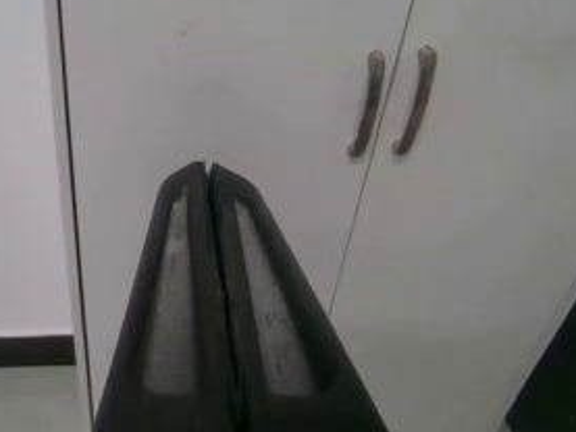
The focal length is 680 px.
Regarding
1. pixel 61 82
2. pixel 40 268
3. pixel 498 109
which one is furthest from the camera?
pixel 40 268

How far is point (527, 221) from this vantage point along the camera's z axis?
0.693 metres

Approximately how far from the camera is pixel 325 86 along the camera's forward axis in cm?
54.3

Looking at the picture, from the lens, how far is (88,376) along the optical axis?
70.2 centimetres

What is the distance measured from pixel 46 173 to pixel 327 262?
41.2cm

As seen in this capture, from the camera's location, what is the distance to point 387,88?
0.560m

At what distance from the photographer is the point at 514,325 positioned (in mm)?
800

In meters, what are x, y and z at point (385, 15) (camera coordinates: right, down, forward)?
(0.067, -0.144, 0.515)

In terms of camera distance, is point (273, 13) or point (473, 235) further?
point (473, 235)

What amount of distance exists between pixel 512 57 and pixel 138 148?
0.295 metres

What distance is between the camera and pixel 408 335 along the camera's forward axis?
781 mm

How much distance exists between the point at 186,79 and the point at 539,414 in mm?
814

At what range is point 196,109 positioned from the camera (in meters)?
0.524

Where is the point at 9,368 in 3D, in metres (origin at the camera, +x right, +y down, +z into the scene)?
(-0.465, 0.257, 1.083)

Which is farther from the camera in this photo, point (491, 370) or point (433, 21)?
point (491, 370)

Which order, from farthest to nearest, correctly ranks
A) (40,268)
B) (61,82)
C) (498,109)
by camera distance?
(40,268) > (498,109) > (61,82)

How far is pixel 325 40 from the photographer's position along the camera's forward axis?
0.516 metres

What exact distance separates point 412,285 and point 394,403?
0.213 metres

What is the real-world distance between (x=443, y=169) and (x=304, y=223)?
12.7 centimetres

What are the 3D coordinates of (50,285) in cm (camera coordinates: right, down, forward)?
(-36.2, 10.7, 100.2)

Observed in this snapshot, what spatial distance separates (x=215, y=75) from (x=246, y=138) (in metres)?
0.065

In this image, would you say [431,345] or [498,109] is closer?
[498,109]

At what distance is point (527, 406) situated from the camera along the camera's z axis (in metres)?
1.100
